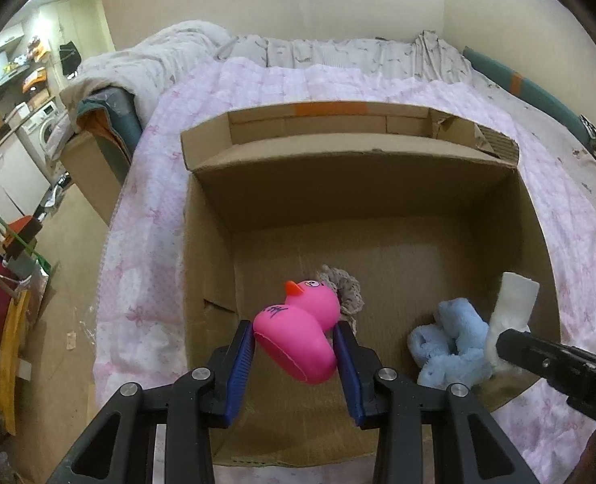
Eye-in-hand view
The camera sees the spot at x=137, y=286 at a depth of 23.7 centimetres.
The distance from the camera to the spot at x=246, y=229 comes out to 24.1 centimetres.
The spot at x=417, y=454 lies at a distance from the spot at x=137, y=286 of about 29.0 centimetres.
